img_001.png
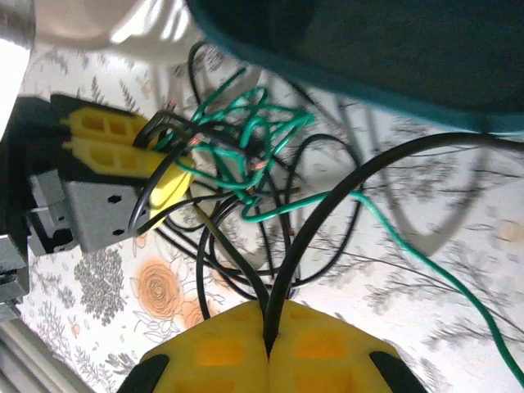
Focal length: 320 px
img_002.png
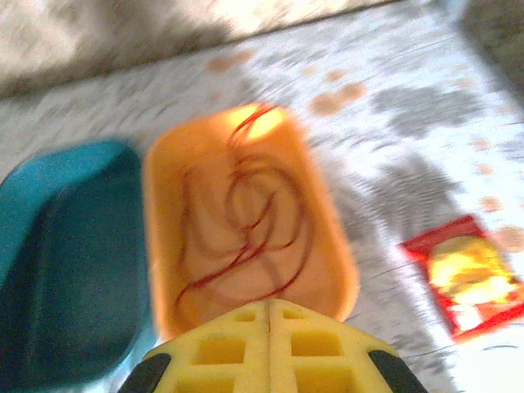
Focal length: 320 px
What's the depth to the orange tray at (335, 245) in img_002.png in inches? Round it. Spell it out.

eleven inches

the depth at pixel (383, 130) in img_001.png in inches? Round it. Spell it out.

six inches

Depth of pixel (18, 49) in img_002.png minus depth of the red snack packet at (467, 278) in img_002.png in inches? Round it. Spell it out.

seven inches

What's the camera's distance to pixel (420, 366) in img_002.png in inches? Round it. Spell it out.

eleven inches

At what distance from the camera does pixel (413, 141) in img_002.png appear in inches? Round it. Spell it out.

fifteen inches

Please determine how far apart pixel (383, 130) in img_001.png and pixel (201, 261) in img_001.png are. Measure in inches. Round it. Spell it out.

five inches

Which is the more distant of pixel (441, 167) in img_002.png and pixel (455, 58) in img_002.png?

pixel (455, 58) in img_002.png

